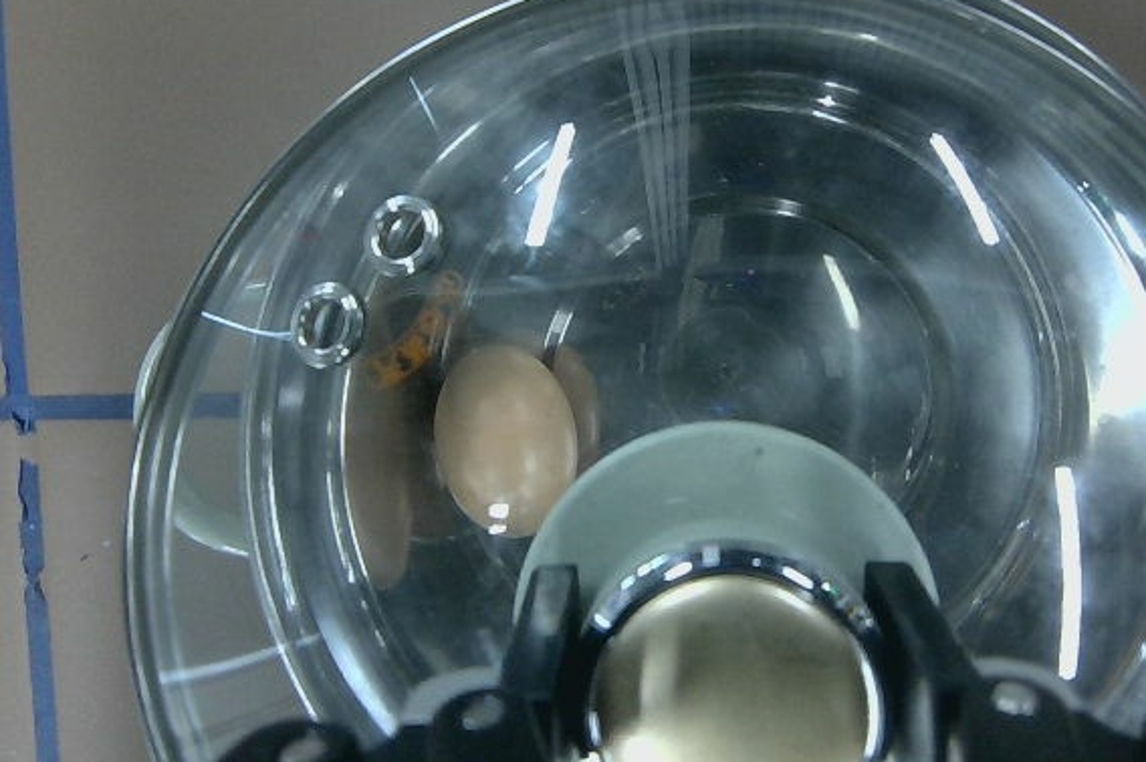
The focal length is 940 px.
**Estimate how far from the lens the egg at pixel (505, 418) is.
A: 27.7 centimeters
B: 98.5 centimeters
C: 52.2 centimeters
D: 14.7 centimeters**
A

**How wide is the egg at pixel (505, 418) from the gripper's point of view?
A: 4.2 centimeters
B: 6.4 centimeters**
A

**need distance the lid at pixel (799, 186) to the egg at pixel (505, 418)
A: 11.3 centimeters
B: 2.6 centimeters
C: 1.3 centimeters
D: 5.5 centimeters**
A

